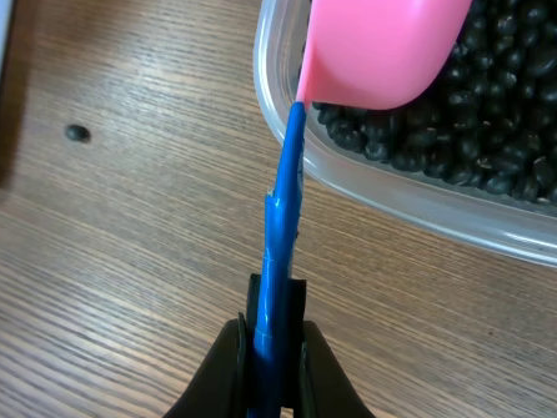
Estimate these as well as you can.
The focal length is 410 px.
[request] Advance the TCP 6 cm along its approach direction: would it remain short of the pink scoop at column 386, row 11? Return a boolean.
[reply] false
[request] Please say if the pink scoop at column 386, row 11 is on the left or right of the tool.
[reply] right
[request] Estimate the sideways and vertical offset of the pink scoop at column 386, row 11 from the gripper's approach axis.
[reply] right by 3.0 cm, up by 7.0 cm
